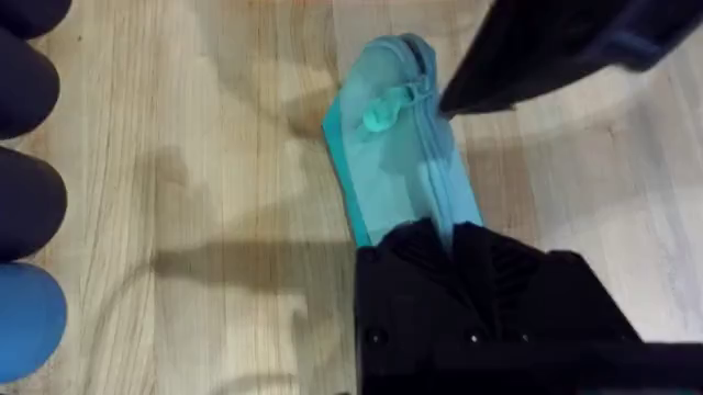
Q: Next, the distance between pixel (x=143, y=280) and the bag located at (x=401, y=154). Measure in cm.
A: approx. 19.0 centimeters
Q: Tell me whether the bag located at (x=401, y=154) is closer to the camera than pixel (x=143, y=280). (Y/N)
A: Y
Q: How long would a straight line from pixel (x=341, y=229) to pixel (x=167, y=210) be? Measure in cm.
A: approx. 12.2 centimeters
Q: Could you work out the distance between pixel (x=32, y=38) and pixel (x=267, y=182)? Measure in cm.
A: approx. 20.8 centimeters
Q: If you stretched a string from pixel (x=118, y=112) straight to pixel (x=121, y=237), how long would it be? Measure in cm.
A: approx. 9.2 centimeters
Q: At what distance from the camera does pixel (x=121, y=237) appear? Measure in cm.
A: approx. 27.2 centimeters
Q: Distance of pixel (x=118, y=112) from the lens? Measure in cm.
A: approx. 29.1 centimeters
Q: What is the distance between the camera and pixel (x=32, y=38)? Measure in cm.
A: approx. 29.8 centimeters
